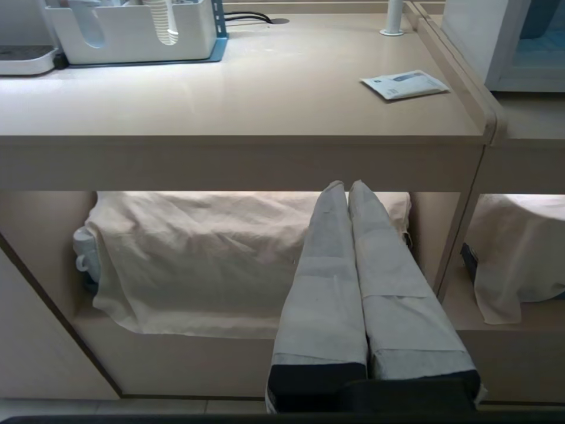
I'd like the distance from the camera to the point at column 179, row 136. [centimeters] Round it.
55cm
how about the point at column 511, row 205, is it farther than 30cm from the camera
yes
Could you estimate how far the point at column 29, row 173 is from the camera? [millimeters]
618mm
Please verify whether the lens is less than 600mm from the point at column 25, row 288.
no
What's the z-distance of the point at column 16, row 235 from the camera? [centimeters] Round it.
76cm
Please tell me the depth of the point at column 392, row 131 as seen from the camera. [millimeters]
524mm
